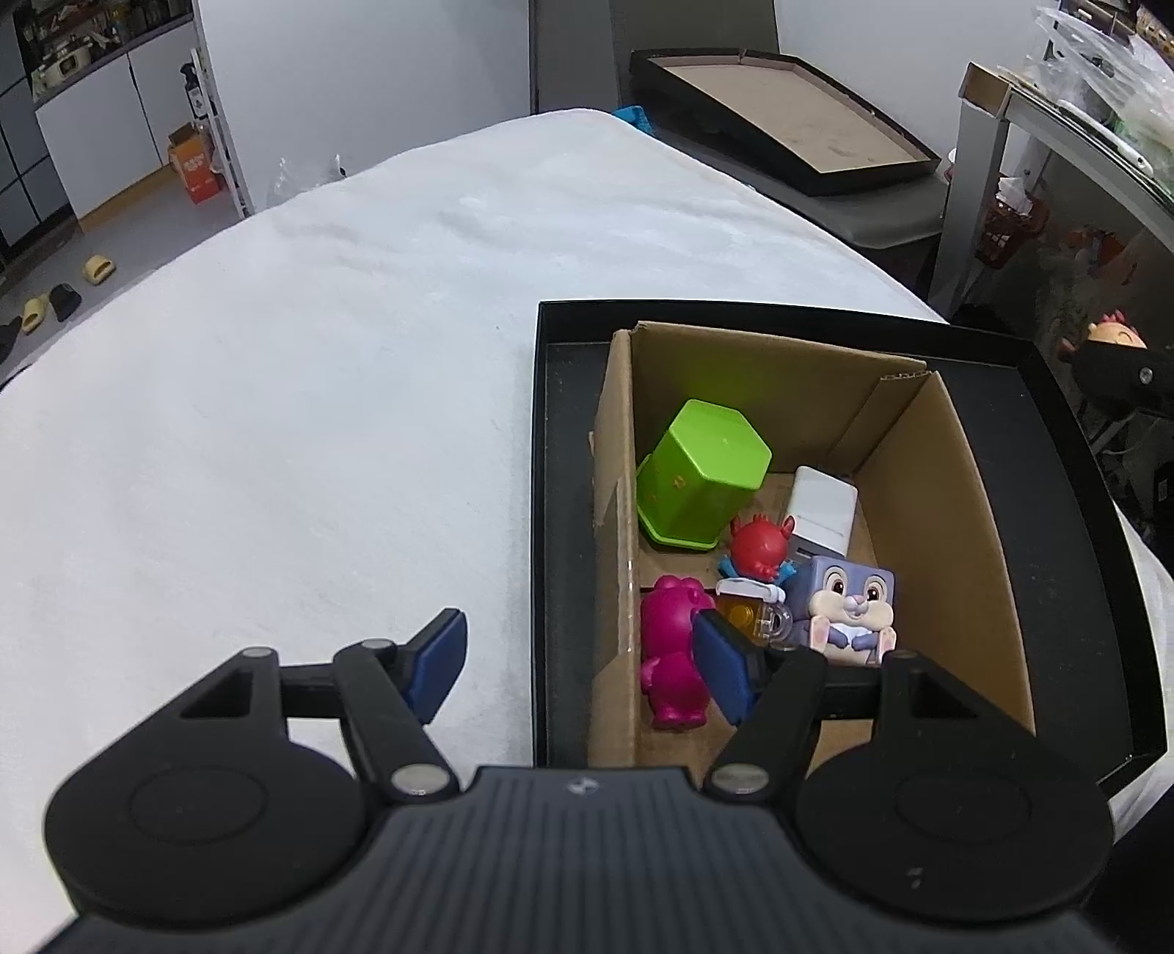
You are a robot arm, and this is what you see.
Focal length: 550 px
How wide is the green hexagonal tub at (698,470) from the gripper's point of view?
0.048 meters
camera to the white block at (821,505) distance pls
0.261 meters
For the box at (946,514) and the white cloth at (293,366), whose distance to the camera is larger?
The white cloth
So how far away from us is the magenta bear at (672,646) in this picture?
0.214 meters
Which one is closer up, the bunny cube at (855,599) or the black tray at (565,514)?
The bunny cube
